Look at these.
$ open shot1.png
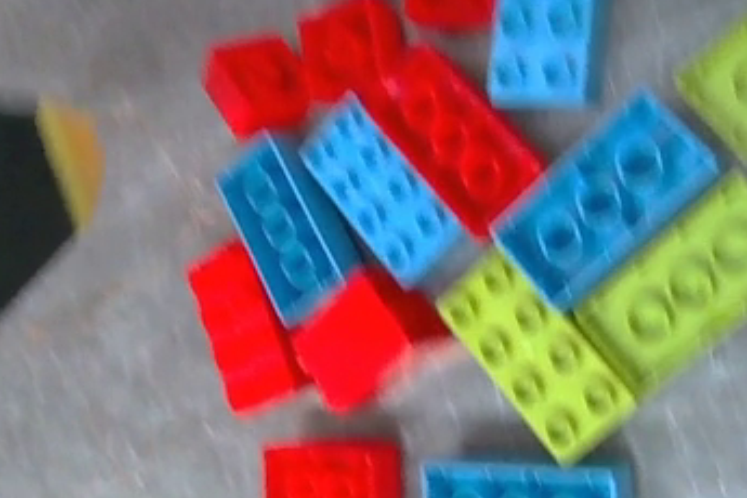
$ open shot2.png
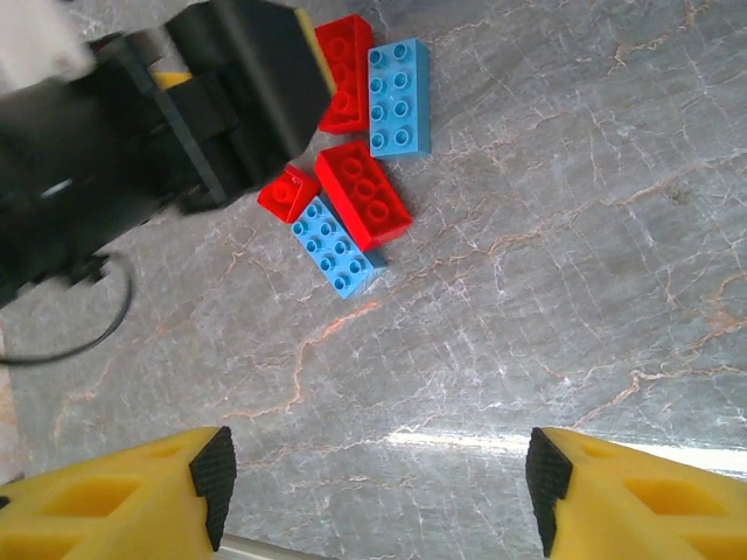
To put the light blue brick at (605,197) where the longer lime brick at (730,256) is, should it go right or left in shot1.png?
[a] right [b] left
[a]

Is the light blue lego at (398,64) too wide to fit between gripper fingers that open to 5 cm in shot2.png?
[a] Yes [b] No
[b]

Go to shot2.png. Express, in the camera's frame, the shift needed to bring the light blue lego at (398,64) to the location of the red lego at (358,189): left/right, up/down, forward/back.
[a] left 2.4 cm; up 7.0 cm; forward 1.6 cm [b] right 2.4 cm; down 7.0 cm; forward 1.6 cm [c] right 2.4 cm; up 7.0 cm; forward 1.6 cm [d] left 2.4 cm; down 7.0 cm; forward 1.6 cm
[d]

